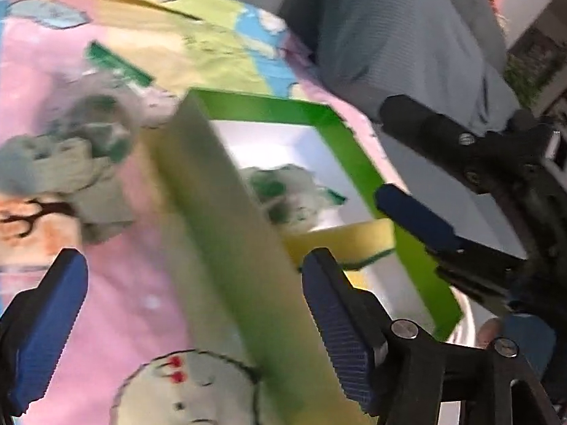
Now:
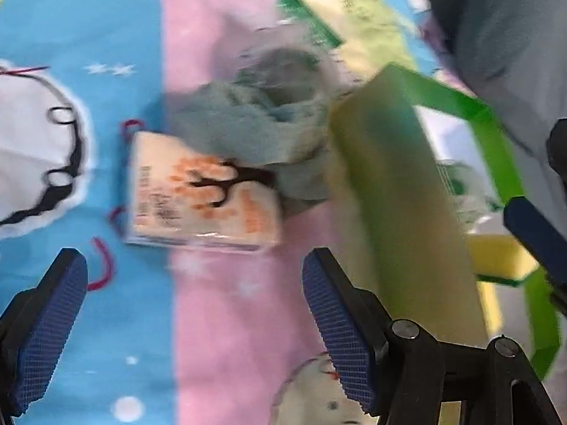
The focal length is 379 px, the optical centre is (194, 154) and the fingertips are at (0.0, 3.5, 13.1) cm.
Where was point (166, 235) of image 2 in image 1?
out of view
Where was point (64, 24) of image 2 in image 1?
out of view
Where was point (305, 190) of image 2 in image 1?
[102, 214]
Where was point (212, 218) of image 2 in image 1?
[18, 246]
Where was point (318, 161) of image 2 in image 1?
[101, 187]
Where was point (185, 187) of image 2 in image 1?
out of view
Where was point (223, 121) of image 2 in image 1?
[4, 166]
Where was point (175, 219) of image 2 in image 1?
out of view
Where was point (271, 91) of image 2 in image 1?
[69, 134]
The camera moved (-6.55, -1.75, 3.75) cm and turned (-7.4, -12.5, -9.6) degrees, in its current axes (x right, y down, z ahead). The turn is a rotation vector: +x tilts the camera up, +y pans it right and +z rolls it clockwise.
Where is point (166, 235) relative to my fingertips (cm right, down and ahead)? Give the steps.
Match in image 1: out of view, so can't triangulate
Depth by eye ≈ 16.1 cm
Right of the camera = (x - centre x) · depth / focal length = (166 - 194) · 16.1 / 379 = -1.2 cm
Down from the camera = (y - centre y) · depth / focal length = (235 - 154) · 16.1 / 379 = 3.4 cm
Offset = (right, down, depth) - fingertips = (-1.2, 3.4, 16.1) - (0.0, 3.5, 13.1) = (-1.2, -0.1, 3.0) cm
Would closing now pinch that exact spot? no
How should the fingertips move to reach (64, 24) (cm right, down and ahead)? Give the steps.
Match in image 1: out of view, so can't triangulate
Depth by eye ≈ 22.9 cm
Right of the camera ≈ -8.6 cm
Down from the camera ≈ -8.5 cm
Offset = (right, down, depth) - fingertips = (-8.6, -8.5, 22.9) - (0.0, 3.5, 13.1) = (-8.6, -12.0, 9.8) cm
Would closing now pinch that exact spot? no
